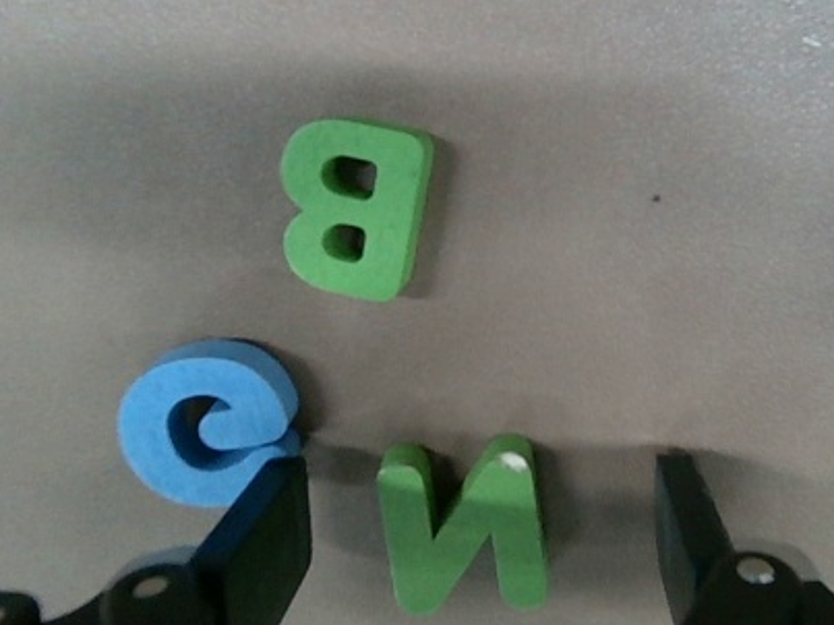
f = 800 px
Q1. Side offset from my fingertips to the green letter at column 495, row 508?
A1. Right by 0.4cm.

